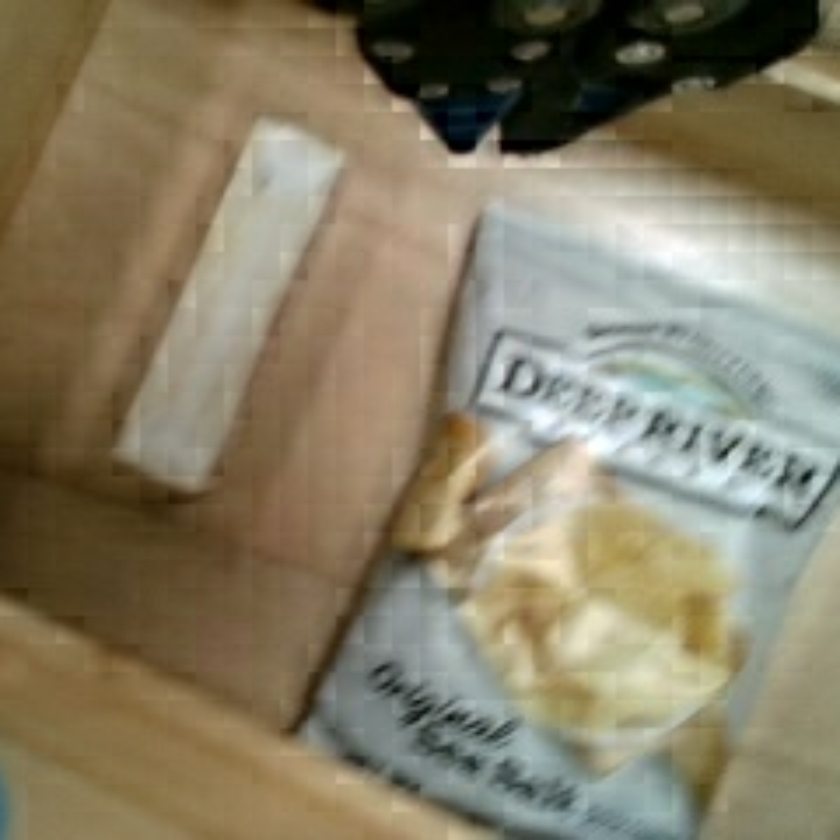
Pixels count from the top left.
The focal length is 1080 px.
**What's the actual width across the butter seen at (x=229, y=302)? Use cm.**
2.9 cm

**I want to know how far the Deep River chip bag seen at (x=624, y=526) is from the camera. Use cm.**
30.9 cm

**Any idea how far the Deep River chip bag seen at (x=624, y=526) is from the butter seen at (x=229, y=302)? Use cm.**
13.4 cm

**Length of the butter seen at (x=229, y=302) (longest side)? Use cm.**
11.8 cm

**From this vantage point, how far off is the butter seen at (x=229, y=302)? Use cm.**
33.2 cm

